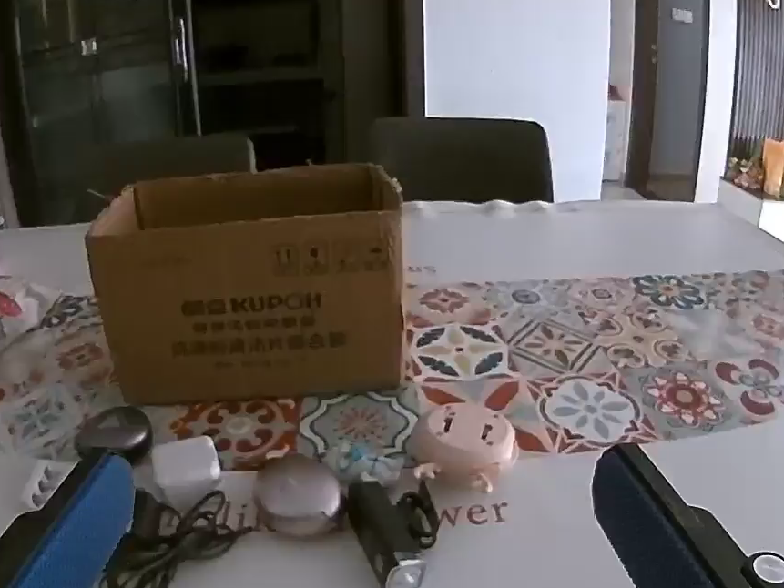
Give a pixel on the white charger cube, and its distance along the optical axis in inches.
column 182, row 464, 13.2 inches
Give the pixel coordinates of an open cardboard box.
column 253, row 289
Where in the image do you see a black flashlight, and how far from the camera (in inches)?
column 386, row 541, 11.1 inches
